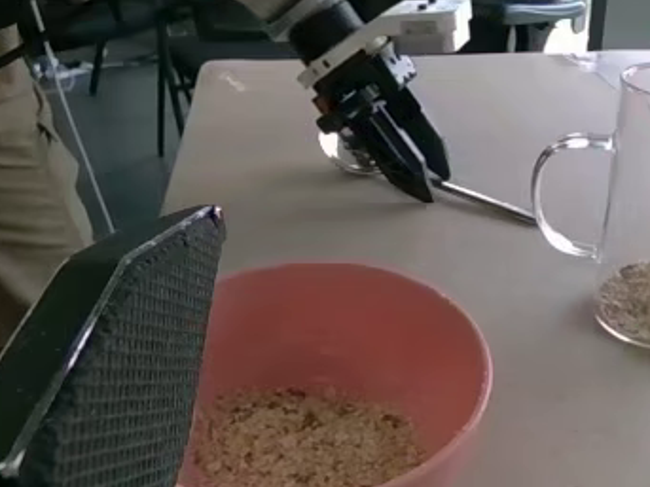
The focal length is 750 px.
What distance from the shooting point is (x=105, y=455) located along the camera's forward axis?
0.230 ft

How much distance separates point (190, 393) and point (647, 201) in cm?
29.4

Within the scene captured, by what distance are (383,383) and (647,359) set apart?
0.133 meters

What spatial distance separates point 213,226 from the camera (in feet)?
0.341

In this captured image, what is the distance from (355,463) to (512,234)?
21.4cm

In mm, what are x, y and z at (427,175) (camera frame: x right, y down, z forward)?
(69, -44, 494)

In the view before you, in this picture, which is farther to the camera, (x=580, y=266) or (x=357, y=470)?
(x=580, y=266)

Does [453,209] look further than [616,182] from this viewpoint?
Yes

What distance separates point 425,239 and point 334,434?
0.180 metres

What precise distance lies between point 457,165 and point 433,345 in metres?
0.263

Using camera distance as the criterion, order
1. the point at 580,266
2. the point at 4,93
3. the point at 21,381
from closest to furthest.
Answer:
the point at 21,381, the point at 580,266, the point at 4,93

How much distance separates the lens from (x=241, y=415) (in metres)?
0.314

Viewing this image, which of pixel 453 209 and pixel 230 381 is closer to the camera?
pixel 230 381

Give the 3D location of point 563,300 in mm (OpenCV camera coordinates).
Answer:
(128, 31, 397)

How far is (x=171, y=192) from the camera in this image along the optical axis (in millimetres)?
525

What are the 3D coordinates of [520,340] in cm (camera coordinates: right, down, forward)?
(9.7, 4.8, 37.0)

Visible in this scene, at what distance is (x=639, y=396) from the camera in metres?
0.330

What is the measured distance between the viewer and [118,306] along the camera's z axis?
0.073 m

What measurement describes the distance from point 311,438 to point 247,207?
0.750ft

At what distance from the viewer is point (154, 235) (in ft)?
0.286

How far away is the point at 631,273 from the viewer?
1.155 feet

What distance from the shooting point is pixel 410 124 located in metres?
0.487

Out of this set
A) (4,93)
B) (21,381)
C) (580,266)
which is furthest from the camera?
(4,93)
